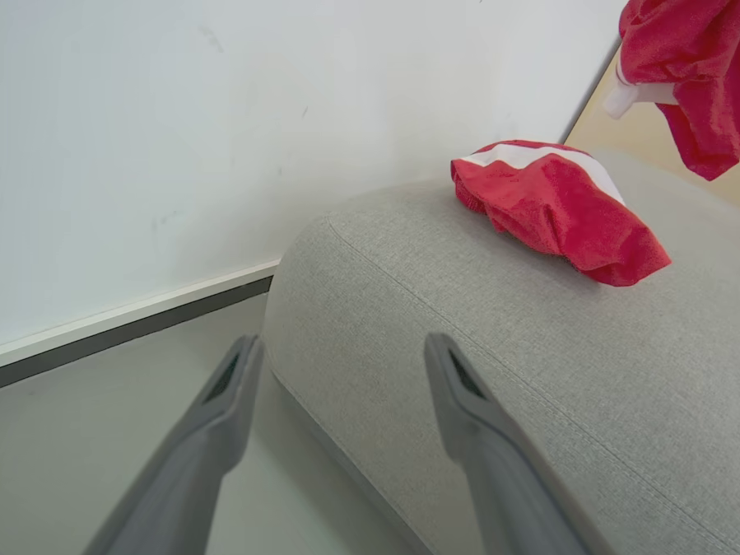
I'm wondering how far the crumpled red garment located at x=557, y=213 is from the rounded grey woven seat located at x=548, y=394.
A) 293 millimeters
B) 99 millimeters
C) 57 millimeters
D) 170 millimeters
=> D) 170 millimeters
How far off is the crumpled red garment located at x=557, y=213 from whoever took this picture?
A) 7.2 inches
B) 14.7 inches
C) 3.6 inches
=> B) 14.7 inches
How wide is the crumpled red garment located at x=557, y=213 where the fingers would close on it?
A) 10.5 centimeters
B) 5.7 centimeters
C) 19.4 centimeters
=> A) 10.5 centimeters
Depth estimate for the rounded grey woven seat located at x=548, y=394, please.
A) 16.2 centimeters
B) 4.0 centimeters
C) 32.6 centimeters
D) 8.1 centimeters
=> C) 32.6 centimeters
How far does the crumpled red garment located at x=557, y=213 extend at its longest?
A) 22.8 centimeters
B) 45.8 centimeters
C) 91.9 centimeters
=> A) 22.8 centimeters
